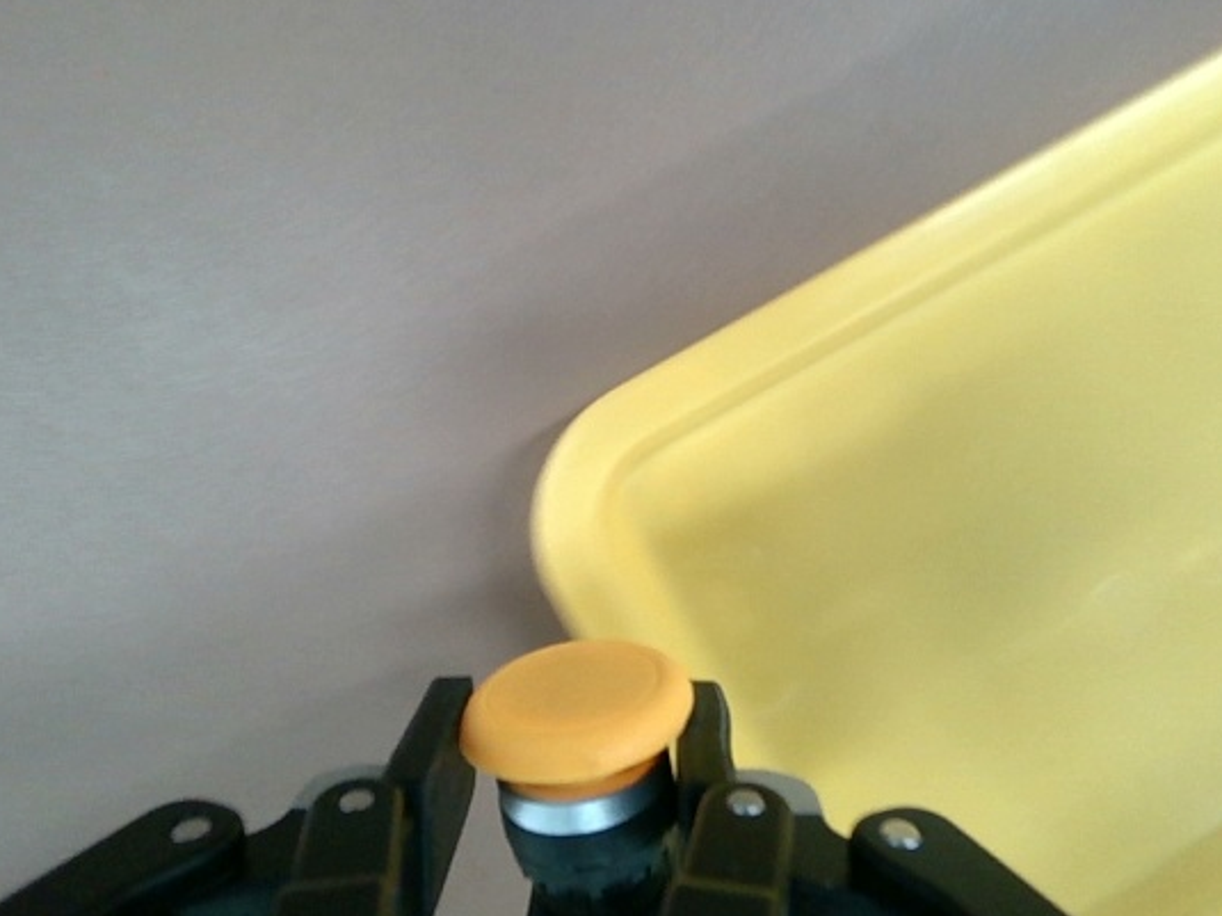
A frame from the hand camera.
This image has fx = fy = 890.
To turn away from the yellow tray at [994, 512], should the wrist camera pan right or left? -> Left.
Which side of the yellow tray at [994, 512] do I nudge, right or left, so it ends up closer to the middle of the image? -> Right.
